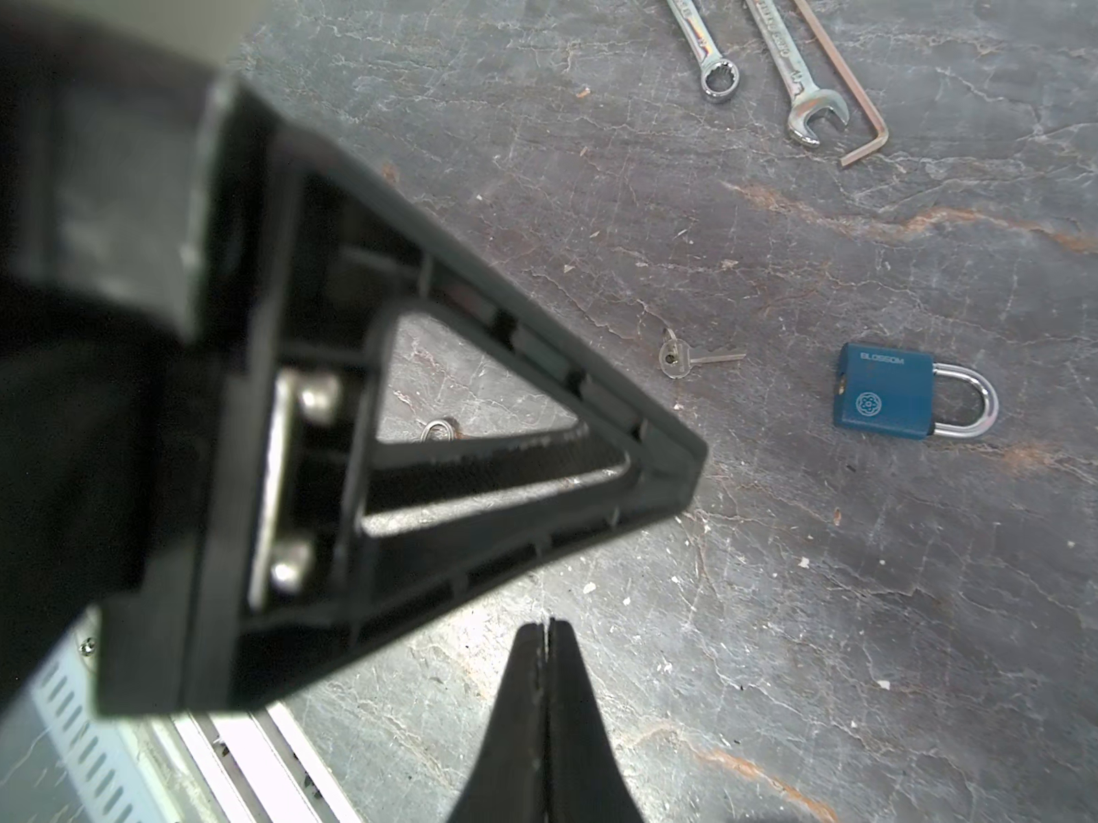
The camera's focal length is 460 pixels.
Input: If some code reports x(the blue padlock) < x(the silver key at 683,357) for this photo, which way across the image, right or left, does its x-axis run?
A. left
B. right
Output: A
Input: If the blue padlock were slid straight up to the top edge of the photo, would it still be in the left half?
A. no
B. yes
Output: A
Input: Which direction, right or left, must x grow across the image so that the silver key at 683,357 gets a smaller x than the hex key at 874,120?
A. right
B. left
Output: A
